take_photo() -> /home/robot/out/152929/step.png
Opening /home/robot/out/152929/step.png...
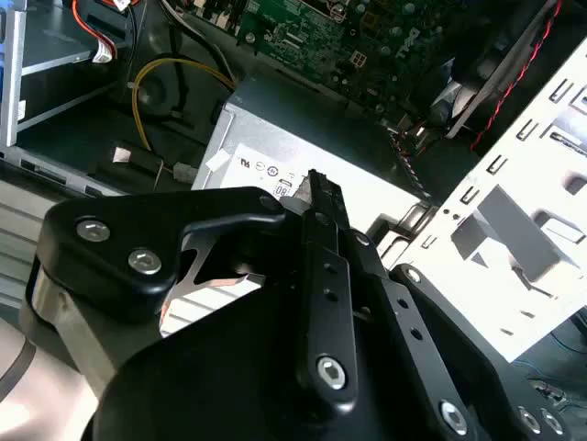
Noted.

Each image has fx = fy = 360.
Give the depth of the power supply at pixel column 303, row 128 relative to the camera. ~8.9 inches.
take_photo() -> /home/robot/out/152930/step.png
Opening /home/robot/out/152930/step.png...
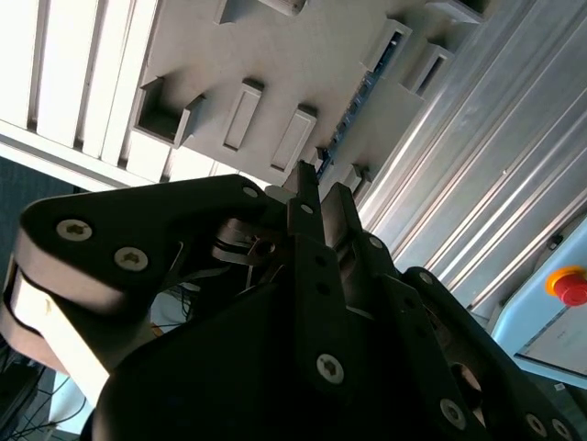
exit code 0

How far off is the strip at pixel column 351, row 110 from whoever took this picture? ~11.3 inches.
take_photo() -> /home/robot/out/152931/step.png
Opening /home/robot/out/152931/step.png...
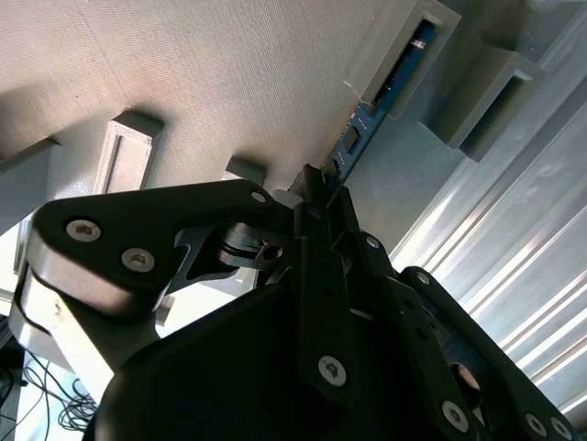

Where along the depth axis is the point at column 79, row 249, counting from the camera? ~2.8 inches.
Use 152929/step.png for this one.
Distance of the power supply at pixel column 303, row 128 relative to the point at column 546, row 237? ~8.7 inches.
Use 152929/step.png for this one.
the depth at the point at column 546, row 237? ~11.5 inches.
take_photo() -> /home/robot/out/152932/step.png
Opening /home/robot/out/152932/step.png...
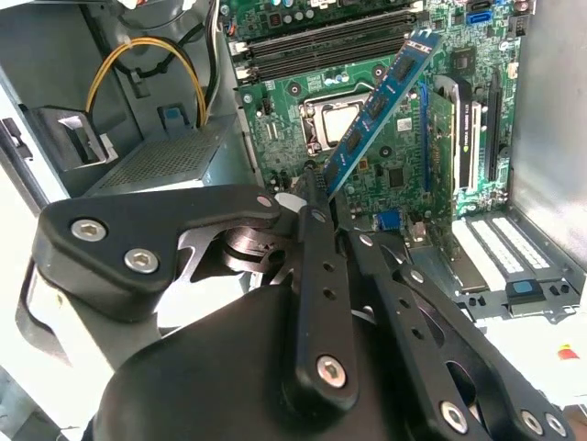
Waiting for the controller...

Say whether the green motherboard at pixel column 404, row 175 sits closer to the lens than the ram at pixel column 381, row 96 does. No.
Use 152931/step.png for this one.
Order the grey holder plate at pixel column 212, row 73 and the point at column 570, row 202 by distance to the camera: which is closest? The grey holder plate at pixel column 212, row 73.
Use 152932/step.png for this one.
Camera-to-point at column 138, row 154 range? ~11.7 inches.
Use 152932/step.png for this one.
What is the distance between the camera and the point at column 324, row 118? ~13.1 inches.
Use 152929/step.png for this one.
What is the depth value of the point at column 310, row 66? ~12.6 inches.
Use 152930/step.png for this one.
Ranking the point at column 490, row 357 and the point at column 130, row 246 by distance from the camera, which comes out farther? The point at column 490, row 357.
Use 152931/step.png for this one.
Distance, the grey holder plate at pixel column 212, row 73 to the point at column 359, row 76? ~2.2 inches.
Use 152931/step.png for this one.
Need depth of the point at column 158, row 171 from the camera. ~6.3 inches.
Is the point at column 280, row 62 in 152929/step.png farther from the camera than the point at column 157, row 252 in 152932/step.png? Yes.
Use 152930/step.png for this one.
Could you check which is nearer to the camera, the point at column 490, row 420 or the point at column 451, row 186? The point at column 490, row 420.
